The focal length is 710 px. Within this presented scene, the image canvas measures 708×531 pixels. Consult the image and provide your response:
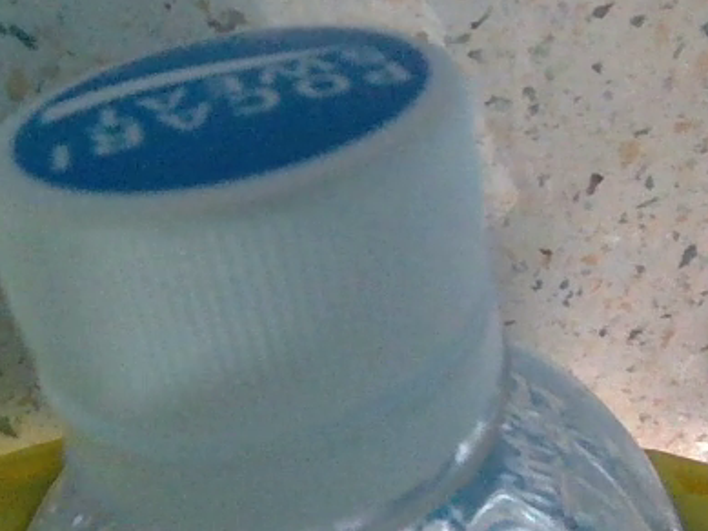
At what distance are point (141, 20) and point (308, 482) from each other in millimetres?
47

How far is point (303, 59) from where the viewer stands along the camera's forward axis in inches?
2.87

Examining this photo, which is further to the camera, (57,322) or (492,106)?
(492,106)

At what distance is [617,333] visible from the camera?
0.392 ft

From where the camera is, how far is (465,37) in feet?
0.27

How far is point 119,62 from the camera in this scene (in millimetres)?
70

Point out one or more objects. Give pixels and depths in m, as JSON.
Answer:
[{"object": "capped bottle", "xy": [248, 328], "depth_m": 0.058}]

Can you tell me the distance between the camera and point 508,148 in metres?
0.09

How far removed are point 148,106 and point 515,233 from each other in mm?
55

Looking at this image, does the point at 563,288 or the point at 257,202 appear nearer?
the point at 257,202

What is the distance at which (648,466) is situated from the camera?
77mm

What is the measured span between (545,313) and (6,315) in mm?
75

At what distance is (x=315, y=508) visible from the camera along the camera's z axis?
0.06 m

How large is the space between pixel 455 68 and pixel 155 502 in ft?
0.19

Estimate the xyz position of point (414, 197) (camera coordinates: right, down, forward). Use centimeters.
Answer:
(0.5, -0.6, 6.3)

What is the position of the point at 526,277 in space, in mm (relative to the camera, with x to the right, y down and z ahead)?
(26, 2, 105)

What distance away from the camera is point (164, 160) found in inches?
2.38
